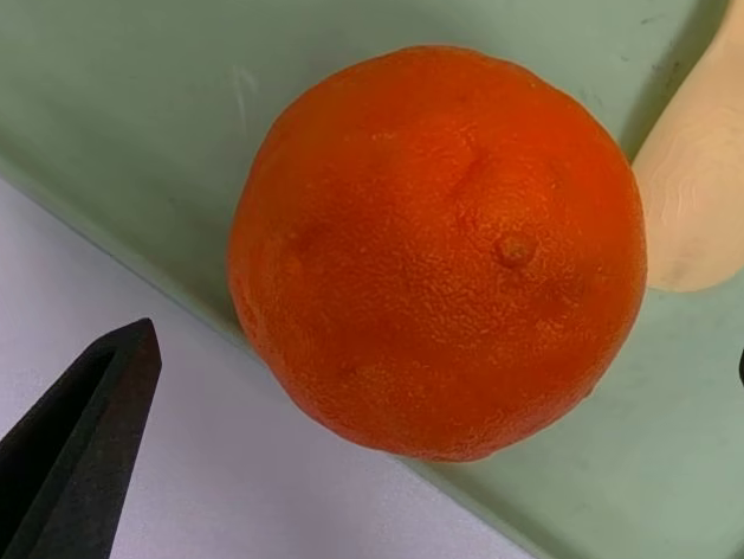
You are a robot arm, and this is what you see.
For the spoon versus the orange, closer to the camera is the orange.
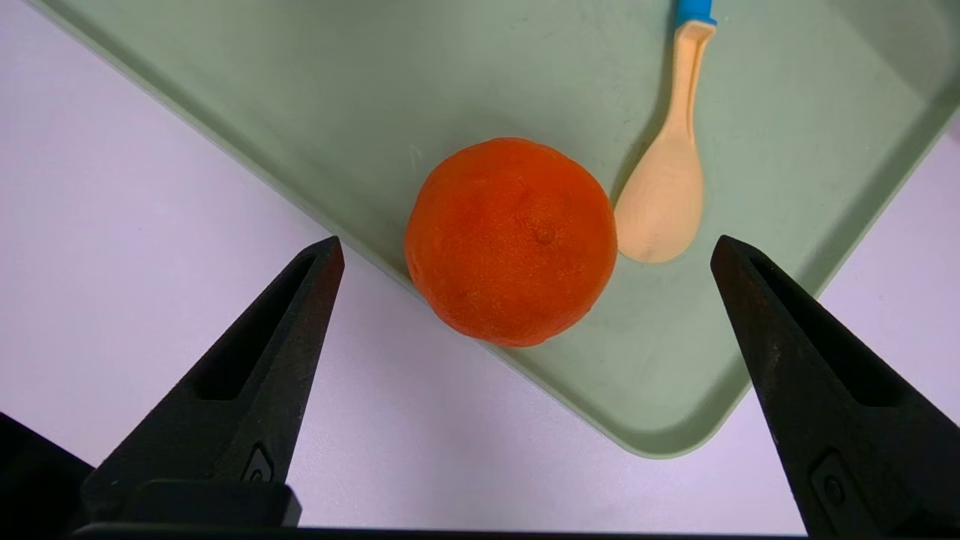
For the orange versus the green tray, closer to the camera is the orange.
